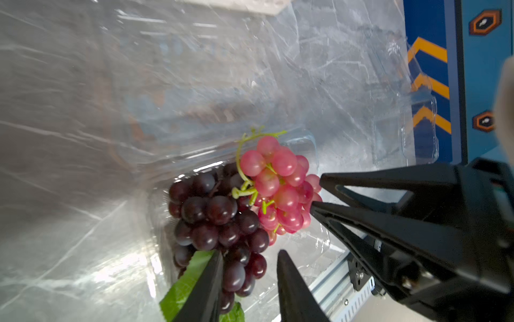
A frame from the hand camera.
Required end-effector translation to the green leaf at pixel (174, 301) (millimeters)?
50 millimeters left / 42 millimeters down / 3 millimeters forward
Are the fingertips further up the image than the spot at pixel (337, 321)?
yes
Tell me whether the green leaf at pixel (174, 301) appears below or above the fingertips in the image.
below
